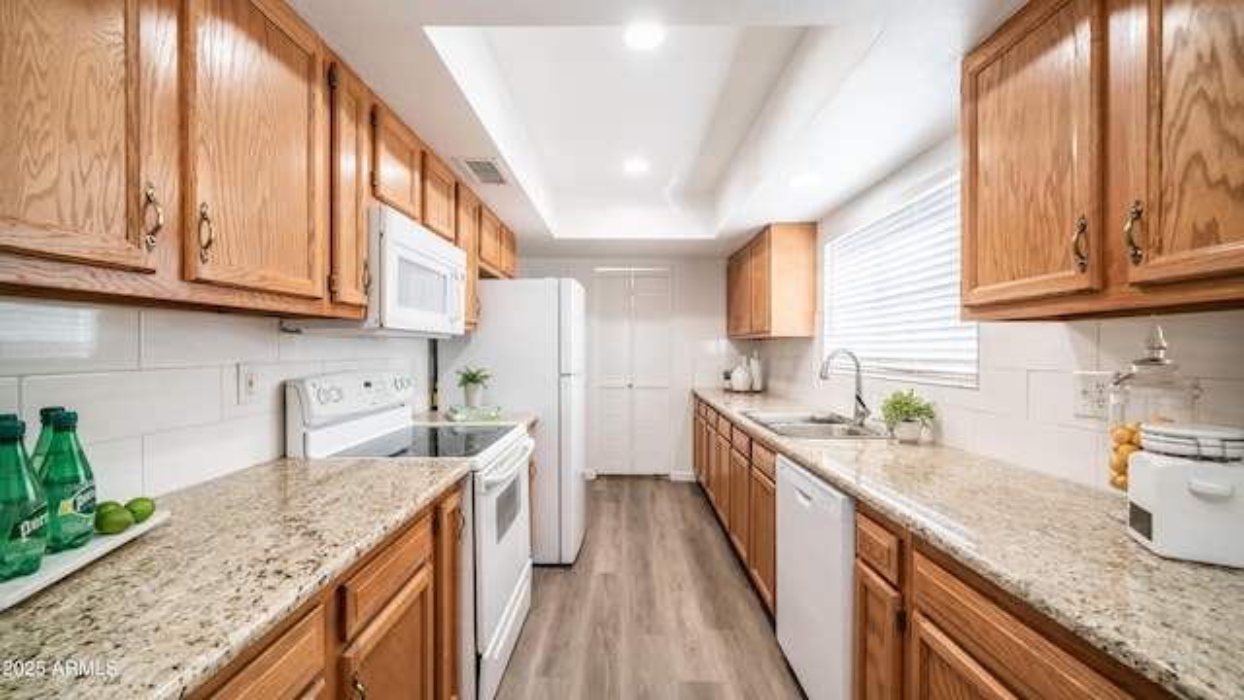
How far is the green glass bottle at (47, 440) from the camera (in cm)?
87.7
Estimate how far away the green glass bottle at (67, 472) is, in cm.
87.0
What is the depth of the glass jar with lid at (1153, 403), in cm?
114.3
